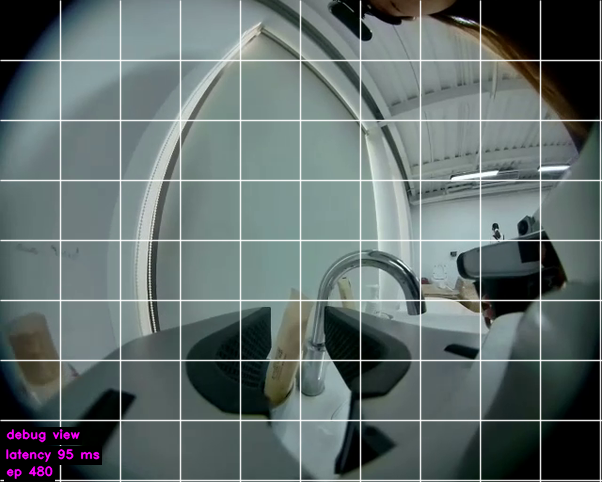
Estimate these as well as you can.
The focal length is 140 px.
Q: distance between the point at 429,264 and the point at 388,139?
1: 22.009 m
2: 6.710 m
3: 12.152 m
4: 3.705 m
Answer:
4
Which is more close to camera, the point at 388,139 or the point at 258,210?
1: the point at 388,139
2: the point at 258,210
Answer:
2
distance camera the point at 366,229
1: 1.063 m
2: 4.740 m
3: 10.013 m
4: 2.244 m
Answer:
1
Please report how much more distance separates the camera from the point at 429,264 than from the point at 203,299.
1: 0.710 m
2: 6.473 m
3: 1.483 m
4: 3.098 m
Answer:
4
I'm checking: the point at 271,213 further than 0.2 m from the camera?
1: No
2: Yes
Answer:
2
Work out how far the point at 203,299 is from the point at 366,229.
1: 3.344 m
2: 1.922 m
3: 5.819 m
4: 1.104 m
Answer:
4
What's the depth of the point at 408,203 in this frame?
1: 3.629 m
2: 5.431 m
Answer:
1
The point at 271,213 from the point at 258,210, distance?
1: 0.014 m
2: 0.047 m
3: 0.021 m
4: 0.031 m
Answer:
2
